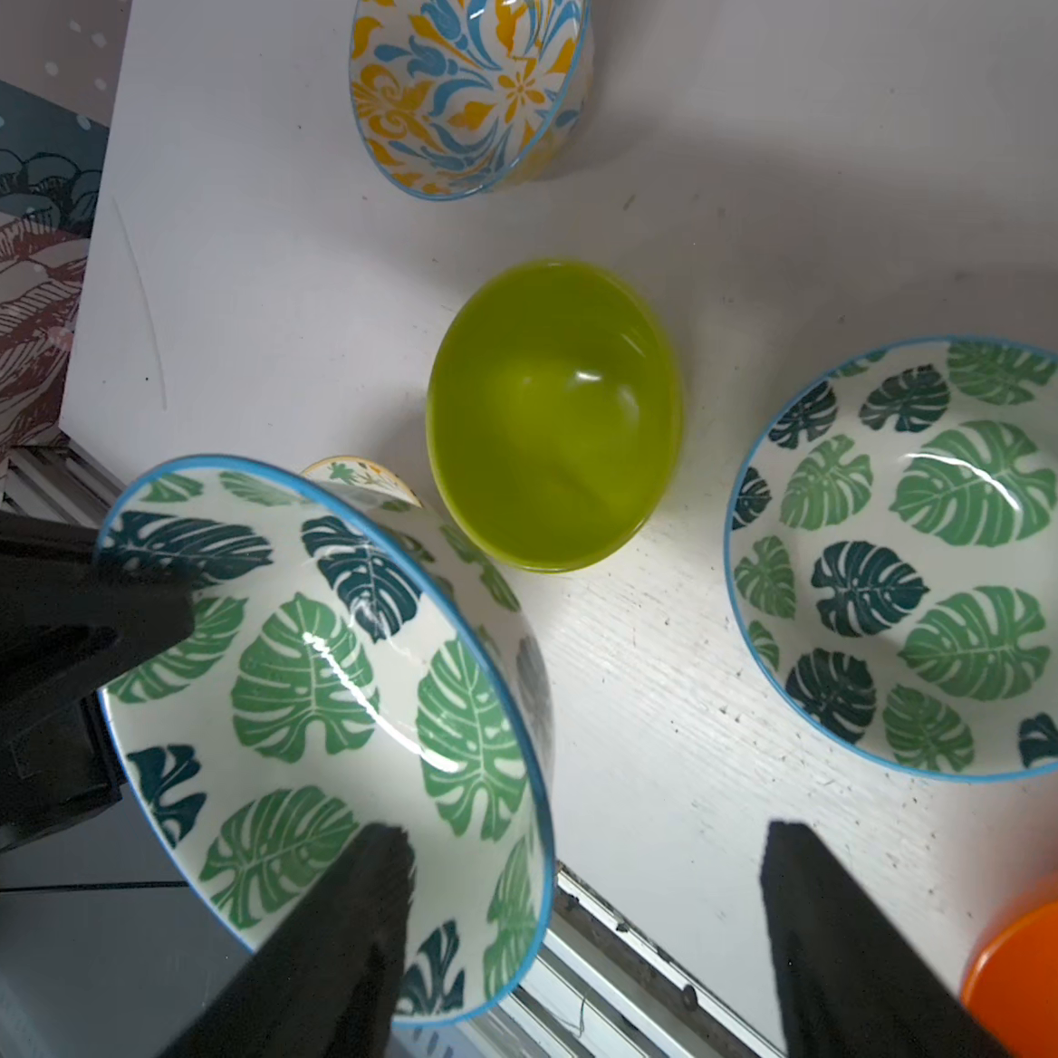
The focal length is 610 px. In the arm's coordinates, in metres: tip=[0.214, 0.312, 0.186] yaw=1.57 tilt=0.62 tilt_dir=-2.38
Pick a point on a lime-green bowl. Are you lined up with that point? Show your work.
Lime-green bowl: at (553, 429)
Going straight down, the gripper lands at: (771, 632)
Gap right in the picture ≈ -0.091 m
Gap up in the picture ≈ 0.079 m
Picture right, in the arm's axes = (cos(yaw), sin(yaw)) = (cos(1.57), sin(1.57)) = (0.001, 1.000)
Picture up, in the arm's axes = (-sin(yaw), cos(yaw)) = (-1.000, 0.001)
Move = gap right × picture right + gap up × picture up = -0.091 × (0.001, 1.000) + 0.079 × (-1.000, 0.001) = (-0.079, -0.091) m
Target = tip + move = (0.214, 0.312) + (-0.079, -0.091) = (0.135, 0.221) m
Distance to move = √((-0.079)² + (-0.091)²) = 0.121 m
Lined up (within 0.02 m)? 0.121 ≥ 0.02, so no
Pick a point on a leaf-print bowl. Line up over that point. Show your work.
Leaf-print bowl: at (964, 527)
Going straight down, the gripper lands at: (771, 632)
Gap right in the picture ≈ 0.064 m
Gap up in the picture ≈ 0.043 m
Picture right, in the arm's axes = (cos(yaw), sin(yaw)) = (cos(1.57), sin(1.57)) = (0.001, 1.000)
Picture up, in the arm's axes = (-sin(yaw), cos(yaw)) = (-1.000, 0.001)
Move = gap right × picture right + gap up × picture up = 0.064 × (0.001, 1.000) + 0.043 × (-1.000, 0.001) = (-0.043, 0.064) m
Target = tip + move = (0.214, 0.312) + (-0.043, 0.064) = (0.171, 0.376) m
Distance to move = √((-0.043)² + 0.064²) = 0.077 m
Lined up before moving (within 0.02 m)? 0.077 ≥ 0.02, so no
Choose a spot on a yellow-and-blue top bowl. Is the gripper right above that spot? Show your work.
Yellow-and-blue top bowl: at (468, 48)
Going straight down, the gripper lands at: (771, 632)
Gap right in the picture ≈ -0.140 m
Gap up in the picture ≈ 0.248 m
Picture right, in the arm's axes = (cos(yaw), sin(yaw)) = (cos(1.57), sin(1.57)) = (0.001, 1.000)
Picture up, in the arm's axes = (-sin(yaw), cos(yaw)) = (-1.000, 0.001)
Move = gap right × picture right + gap up × picture up = -0.140 × (0.001, 1.000) + 0.248 × (-1.000, 0.001) = (-0.248, -0.140) m
Target = tip + move = (0.214, 0.312) + (-0.248, -0.140) = (-0.034, 0.172) m
Distance to move = √((-0.248)² + (-0.140)²) = 0.285 m
Lined up (within 0.02 m)? 0.285 ≥ 0.02, so no
